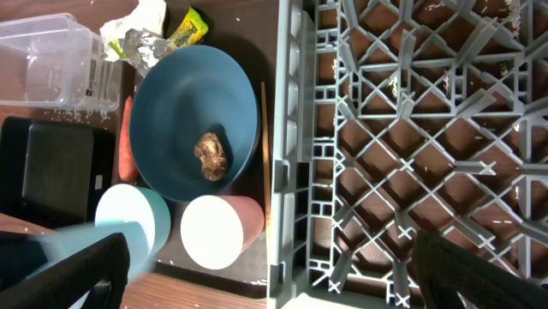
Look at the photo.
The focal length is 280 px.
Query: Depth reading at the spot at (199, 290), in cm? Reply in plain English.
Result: Depth: 39.8 centimeters.
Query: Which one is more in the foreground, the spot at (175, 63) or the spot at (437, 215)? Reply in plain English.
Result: It looks like the spot at (437, 215) is nearer.
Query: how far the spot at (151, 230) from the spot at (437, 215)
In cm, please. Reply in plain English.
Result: ~34.9 centimeters
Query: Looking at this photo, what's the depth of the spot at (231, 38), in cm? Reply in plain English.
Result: About 39.1 centimeters from the camera.
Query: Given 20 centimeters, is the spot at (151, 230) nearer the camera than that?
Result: No.
